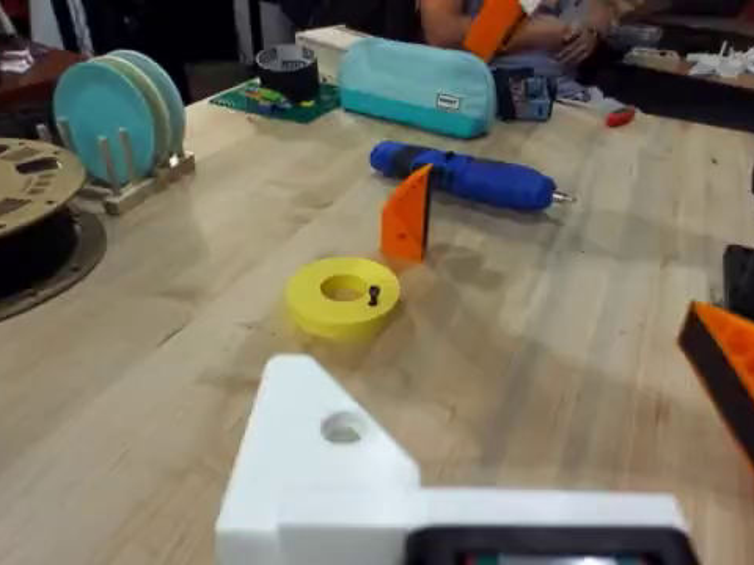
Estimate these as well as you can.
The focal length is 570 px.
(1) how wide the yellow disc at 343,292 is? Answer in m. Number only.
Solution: 0.085
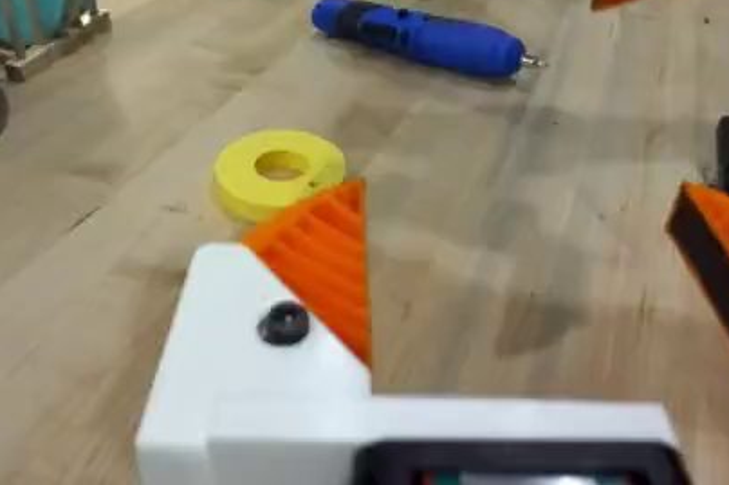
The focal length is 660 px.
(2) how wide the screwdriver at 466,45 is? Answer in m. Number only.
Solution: 0.042
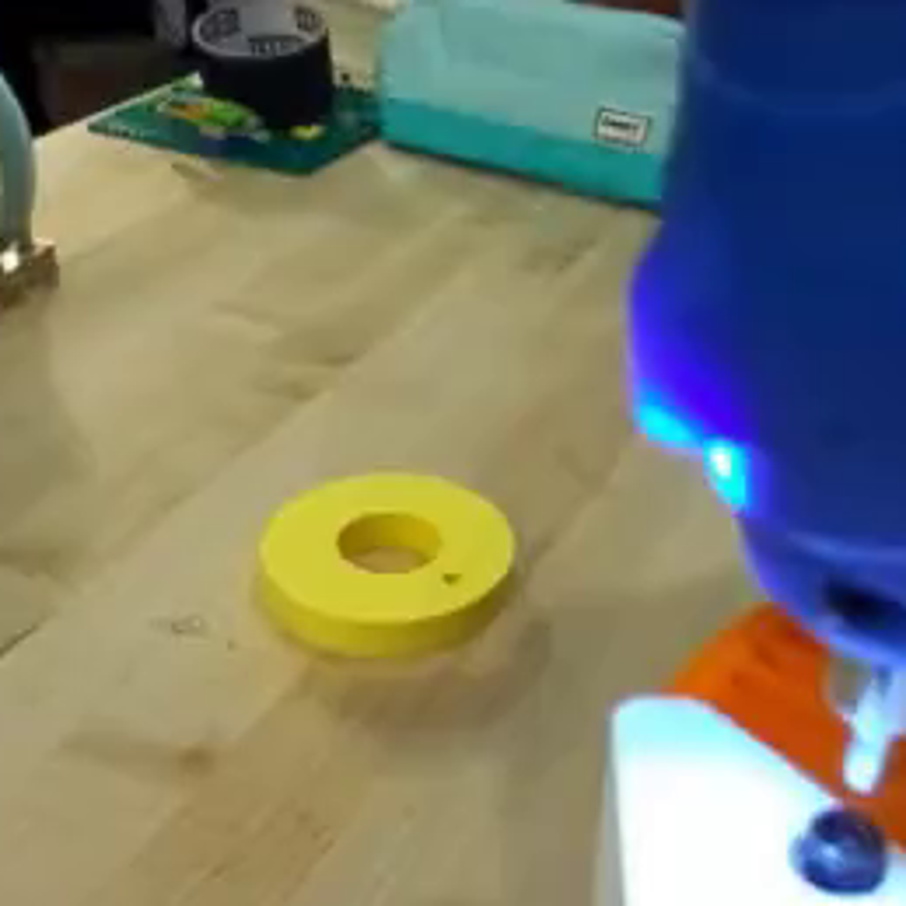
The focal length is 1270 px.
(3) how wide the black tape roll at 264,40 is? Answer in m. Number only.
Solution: 0.080
